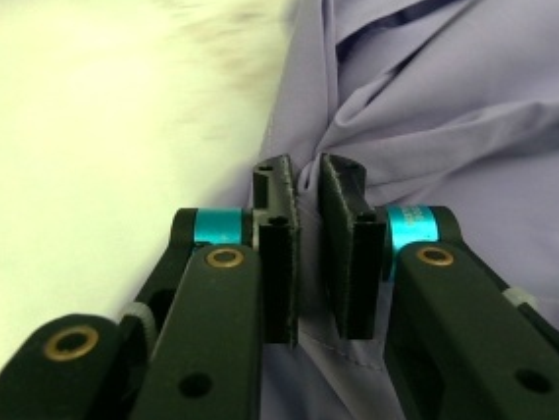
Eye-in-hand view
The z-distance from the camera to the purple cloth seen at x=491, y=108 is 12.1 cm.
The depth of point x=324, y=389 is 9.5 cm.
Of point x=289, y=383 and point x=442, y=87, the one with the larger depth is point x=442, y=87.
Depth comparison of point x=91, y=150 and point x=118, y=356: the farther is point x=91, y=150.
